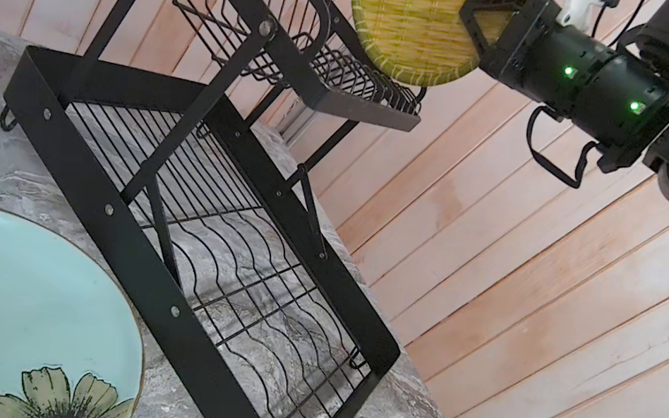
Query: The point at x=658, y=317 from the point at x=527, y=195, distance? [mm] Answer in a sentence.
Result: The direct distance between the point at x=658, y=317 and the point at x=527, y=195 works out to 238 mm.
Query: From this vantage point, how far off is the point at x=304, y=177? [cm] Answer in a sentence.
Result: From the viewpoint of this photo, the point at x=304, y=177 is 61 cm away.
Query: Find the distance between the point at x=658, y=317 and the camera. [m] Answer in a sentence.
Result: In this image, the depth of the point at x=658, y=317 is roughly 0.66 m.
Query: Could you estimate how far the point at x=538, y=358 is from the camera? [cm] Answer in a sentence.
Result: Measured from the camera, the point at x=538, y=358 is 73 cm away.
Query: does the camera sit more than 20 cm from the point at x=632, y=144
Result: Yes.
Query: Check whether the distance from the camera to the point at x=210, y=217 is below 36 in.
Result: Yes.
